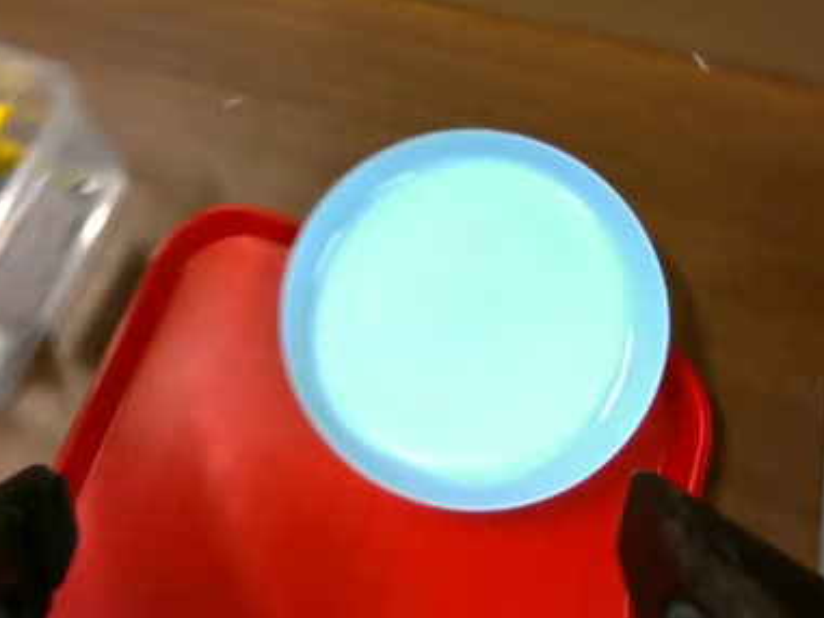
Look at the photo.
- the light blue plate near <472, 310> - width: 0.186 m
- the red tray near <243, 539>–the light blue plate near <472, 310> distance: 0.164 m
- the red tray near <243, 539> depth value: 0.353 m
